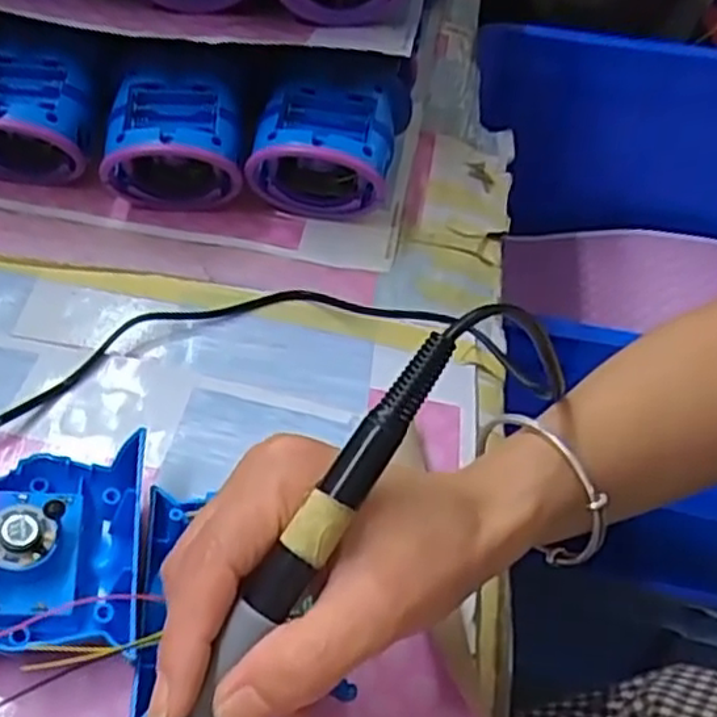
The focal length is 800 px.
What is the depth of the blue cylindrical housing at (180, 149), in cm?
48.1
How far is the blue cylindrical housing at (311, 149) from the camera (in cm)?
48.4
